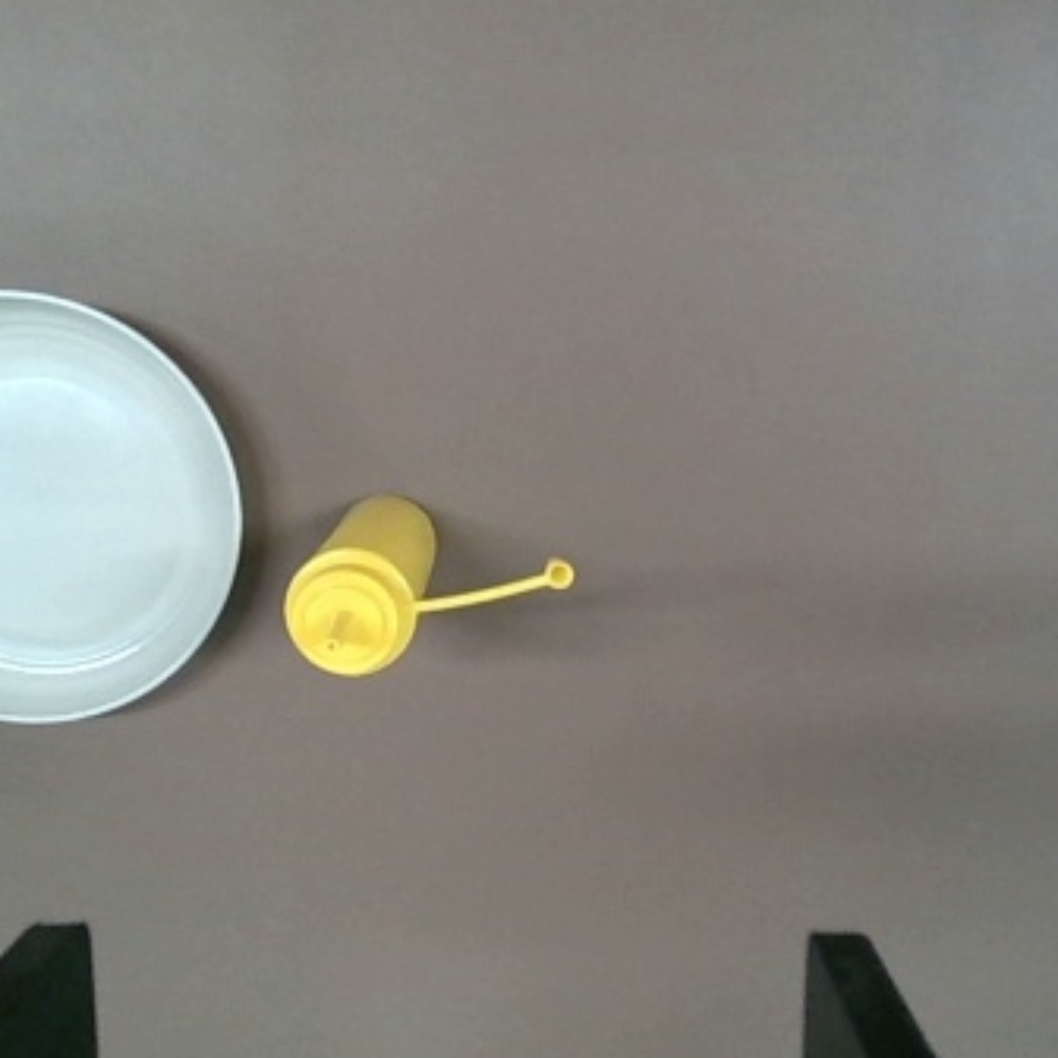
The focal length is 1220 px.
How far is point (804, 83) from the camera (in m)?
0.55
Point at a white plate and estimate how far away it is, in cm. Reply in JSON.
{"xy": [17, 483], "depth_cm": 56.5}
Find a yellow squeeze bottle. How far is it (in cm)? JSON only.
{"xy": [354, 599], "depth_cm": 43.1}
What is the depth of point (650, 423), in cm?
57.5
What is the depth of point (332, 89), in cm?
54.4
